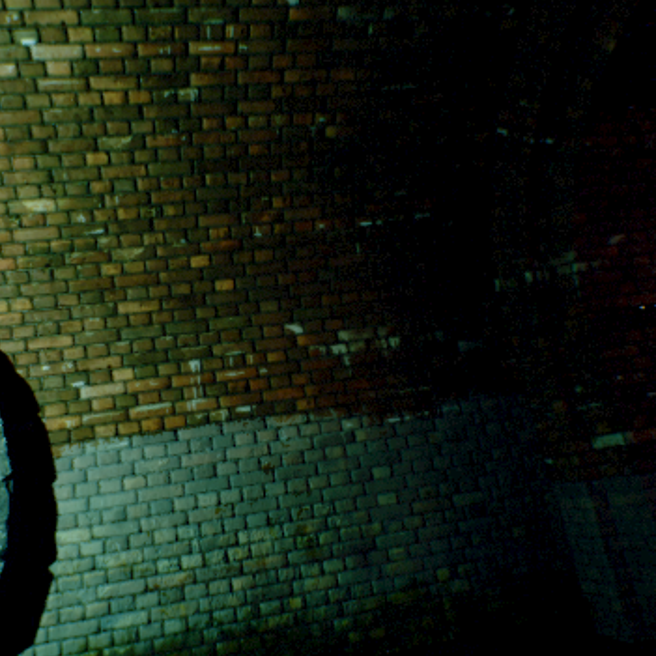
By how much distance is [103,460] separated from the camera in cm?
382

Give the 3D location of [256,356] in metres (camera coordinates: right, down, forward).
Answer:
(-0.53, 0.21, 4.29)

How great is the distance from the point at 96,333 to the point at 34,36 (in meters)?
1.86

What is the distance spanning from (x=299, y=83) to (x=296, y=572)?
3.27 metres

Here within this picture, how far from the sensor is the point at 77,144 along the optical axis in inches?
147

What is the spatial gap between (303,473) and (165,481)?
96 cm

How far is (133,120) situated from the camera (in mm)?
3799

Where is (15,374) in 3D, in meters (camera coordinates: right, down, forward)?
(-2.11, 0.32, 3.78)

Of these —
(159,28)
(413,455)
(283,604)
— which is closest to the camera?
(159,28)

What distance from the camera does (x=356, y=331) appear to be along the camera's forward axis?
4.54 metres

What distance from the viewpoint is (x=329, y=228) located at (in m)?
4.50

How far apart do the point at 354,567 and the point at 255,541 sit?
27.6 inches

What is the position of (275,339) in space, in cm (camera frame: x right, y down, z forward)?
(-40, 9, 435)

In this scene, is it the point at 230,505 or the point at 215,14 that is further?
the point at 230,505

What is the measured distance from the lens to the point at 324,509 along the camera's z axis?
414cm

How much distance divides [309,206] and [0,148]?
2.12 metres

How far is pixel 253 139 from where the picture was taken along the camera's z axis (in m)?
4.12

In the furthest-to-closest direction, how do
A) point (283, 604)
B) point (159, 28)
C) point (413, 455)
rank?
point (413, 455) → point (283, 604) → point (159, 28)

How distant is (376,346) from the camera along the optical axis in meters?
4.57

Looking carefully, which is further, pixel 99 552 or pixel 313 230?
pixel 313 230

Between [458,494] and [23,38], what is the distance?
4.11 m

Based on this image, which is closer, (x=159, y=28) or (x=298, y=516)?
(x=159, y=28)

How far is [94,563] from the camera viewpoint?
363cm
